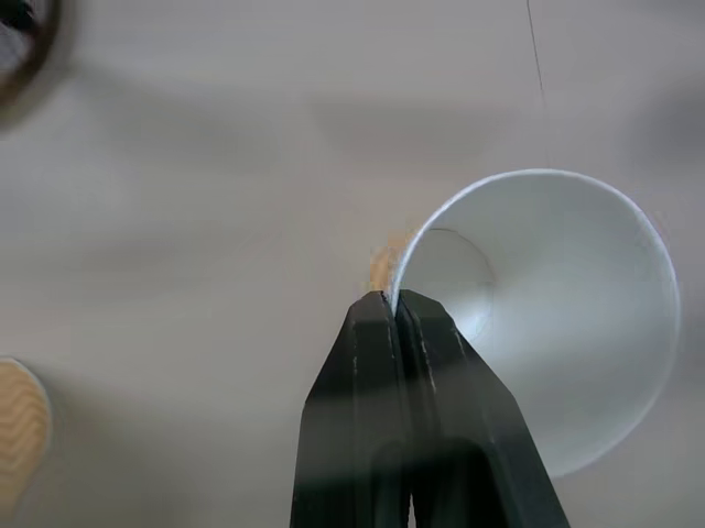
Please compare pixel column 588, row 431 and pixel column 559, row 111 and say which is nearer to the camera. Pixel column 588, row 431.
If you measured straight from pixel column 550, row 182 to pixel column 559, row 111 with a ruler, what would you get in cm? 16.7 cm.
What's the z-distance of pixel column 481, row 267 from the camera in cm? 16.1 cm.
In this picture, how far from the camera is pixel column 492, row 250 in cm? 15.1 cm.
